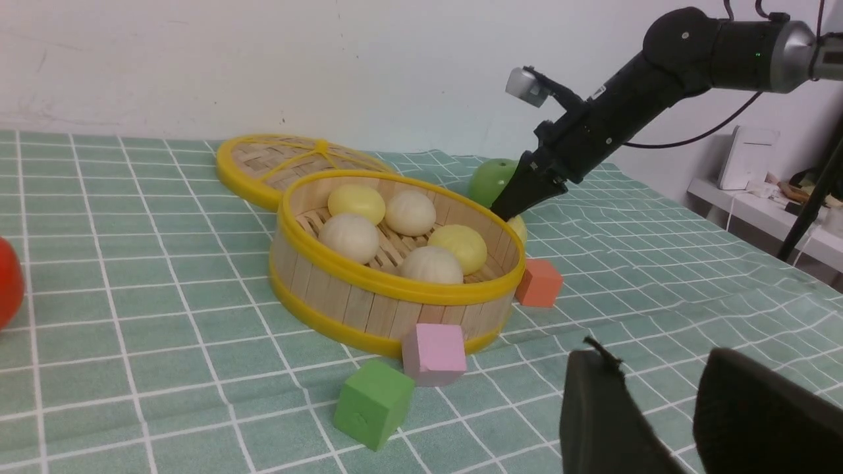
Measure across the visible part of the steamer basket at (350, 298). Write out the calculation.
Physical size ≈ 19.1 cm
Edges: (275, 234), (511, 297)
Size in the image = √((511 - 275)² + (297 - 234)²) = 244 px
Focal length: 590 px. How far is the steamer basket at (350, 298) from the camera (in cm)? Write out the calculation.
Depth = focal length · physical size / size in the image = 590 · 19.1 / 244 = 46.2 cm
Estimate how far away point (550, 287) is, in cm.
56.0
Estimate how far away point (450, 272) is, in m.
0.461
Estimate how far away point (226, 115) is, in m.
0.730
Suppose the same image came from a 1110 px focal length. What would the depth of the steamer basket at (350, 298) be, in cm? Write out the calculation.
Depth = focal length · physical size / size in the image = 1110 · 19.1 / 244 = 86.9 cm
